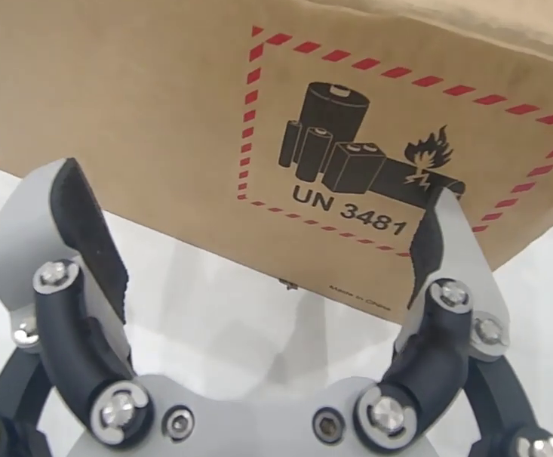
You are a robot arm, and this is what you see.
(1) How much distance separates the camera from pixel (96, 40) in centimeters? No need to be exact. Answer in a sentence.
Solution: The estimated depth of pixel (96, 40) from the camera is 11 cm.
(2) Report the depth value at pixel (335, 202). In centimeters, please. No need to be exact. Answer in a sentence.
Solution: The camera depth at pixel (335, 202) is 14 cm.
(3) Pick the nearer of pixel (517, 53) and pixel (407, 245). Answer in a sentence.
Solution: Between pixel (407, 245) and pixel (517, 53), the nearer to the camera turns out to be pixel (517, 53).
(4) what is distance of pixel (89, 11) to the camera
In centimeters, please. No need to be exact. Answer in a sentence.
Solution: The range from the camera to pixel (89, 11) is 10 cm.
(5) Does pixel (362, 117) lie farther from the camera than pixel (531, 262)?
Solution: nope
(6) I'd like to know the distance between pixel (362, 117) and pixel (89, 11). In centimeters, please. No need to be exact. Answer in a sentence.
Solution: Between pixel (362, 117) and pixel (89, 11), the distance is 9 cm.
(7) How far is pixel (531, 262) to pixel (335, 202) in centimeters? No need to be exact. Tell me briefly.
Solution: Straight-line distance, pixel (531, 262) to pixel (335, 202): 19 cm.
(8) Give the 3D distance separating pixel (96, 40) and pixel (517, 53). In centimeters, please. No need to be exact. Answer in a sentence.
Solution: Measured in 3D, the distance from pixel (96, 40) to pixel (517, 53) is 12 cm.
